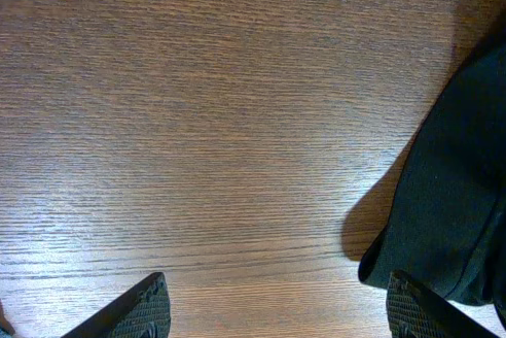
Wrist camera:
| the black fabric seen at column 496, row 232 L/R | Right. |
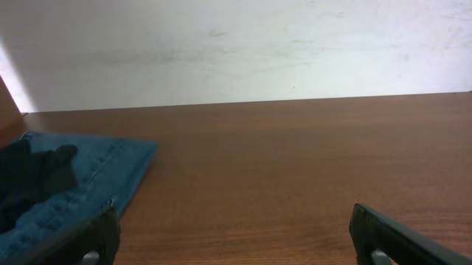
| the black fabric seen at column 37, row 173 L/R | Left. |
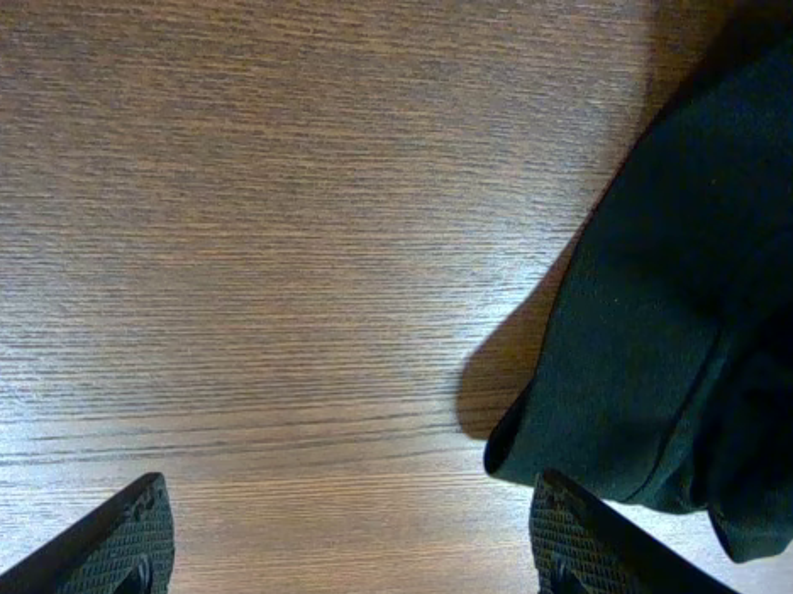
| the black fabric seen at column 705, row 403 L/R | Right. |
